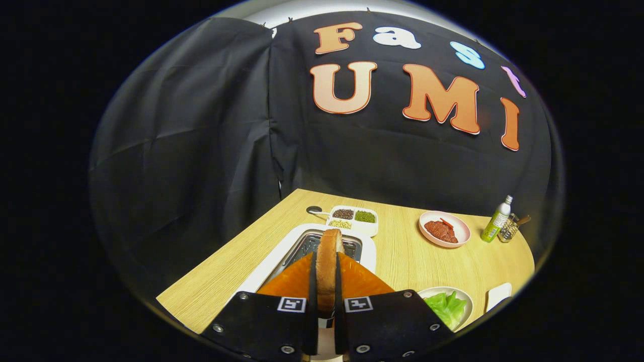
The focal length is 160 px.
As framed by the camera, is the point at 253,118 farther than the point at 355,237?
Yes

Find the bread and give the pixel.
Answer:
[328,261]

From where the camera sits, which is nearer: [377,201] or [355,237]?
[355,237]

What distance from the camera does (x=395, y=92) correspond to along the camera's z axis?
0.543m

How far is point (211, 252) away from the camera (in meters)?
0.636

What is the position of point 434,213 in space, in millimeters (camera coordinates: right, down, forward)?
(400, 109, 509)

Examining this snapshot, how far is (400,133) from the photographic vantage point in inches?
24.47

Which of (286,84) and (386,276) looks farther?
(286,84)

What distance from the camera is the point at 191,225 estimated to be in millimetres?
543

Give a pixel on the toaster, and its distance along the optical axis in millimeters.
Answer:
(370,249), 182 millimeters

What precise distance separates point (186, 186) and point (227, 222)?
30.9 cm

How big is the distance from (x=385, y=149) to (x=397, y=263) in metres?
0.539

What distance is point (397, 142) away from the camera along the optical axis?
0.643m

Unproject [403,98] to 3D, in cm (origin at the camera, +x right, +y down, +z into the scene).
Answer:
(32.3, -43.1, 53.8)

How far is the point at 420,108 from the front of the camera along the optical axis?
0.527 metres

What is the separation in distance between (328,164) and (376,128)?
328 mm

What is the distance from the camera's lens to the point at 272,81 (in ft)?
2.333

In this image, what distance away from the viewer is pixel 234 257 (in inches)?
13.24

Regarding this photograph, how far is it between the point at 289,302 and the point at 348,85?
0.833m
